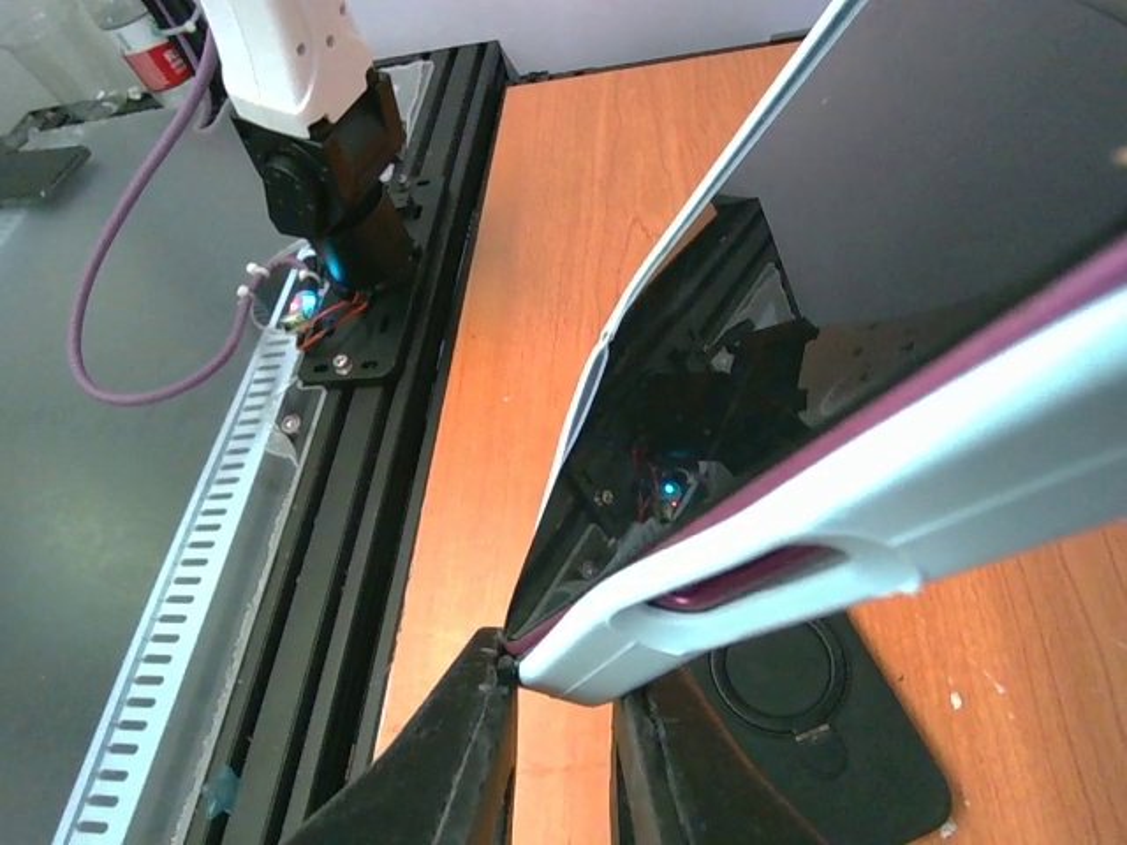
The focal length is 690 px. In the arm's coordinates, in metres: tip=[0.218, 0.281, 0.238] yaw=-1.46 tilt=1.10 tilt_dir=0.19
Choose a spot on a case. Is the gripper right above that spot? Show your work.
Case: pixel (846, 513)
Going straight down, the gripper lands at: (573, 654)
Offset right in the image ≈ 0.026 m
Offset up in the image ≈ -0.009 m (measured parallel to the ground, though from here the point appears above the landing spot)
Image right, in the arm's axes = (cos(yaw), sin(yaw)) = (cos(-1.46), sin(-1.46)) = (0.111, -0.994)
Image up, in the arm's axes = (-sin(yaw), cos(yaw)) = (0.994, 0.111)
Move = offset right * image right + offset up * image up = 0.026 * (0.111, -0.994) + (-0.009) * (0.994, 0.111) = (-0.006, -0.027) m
Target = tip + move = (0.218, 0.281) + (-0.006, -0.027) = (0.212, 0.254) m
Distance to move = sqrt((-0.006)^2 + (-0.027)^2) = 0.028 m
Lined up (within 0.02 m)? 0.028 >= 0.02, so no
